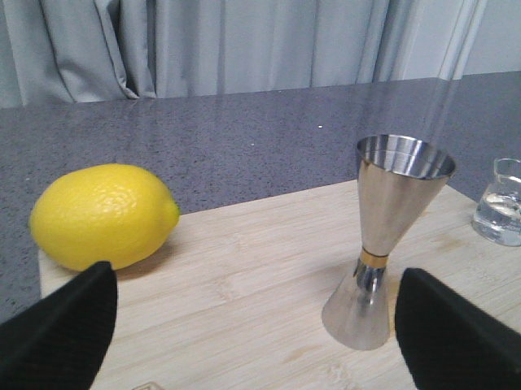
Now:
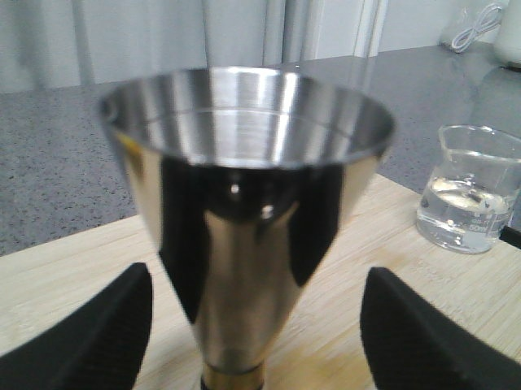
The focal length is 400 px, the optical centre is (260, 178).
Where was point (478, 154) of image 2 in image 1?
[519, 180]
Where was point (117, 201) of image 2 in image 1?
[264, 184]
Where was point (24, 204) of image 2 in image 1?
[209, 180]
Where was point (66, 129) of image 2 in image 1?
[218, 130]
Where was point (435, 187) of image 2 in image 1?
[488, 199]
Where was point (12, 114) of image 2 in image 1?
[180, 115]
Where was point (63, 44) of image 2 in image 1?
[210, 63]
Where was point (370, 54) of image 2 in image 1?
[454, 77]
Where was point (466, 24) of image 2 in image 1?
out of view
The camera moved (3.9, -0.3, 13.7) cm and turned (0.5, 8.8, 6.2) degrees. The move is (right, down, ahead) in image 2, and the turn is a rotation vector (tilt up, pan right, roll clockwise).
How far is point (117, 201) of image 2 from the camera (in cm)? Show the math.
In image 1: (264, 184)
Lens distortion: small
Corrected for the turn = (264, 184) rotated by (-0.5, -8.8, -6.2) degrees = (203, 190)
Disparity in x = 203 - 117 = 86 px
Pixels from centre = 203 - 260 = -57 px
Depth = (focal length * move right - pixels from centre * move ahead) / disparity = (400 * 3.9 - (-57) * 13.7) / 86 = (1560 - (-780.9)) / 86 = 2340.9 / 86 = 27.2 cm
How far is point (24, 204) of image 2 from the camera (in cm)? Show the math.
In image 1: (209, 180)
Lens distortion: small
Corrected for the turn = (209, 180) rotated by (-0.5, -8.8, -6.2) degrees = (146, 193)
Disparity in x = 146 - 24 = 122 px
Pixels from centre = 146 - 260 = -114 px
Depth = (focal length * move right - pixels from centre * move ahead) / disparity = (400 * 3.9 - (-114) * 13.7) / 122 = (1560 - (-1561.8)) / 122 = 3121.8 / 122 = 25.6 cm
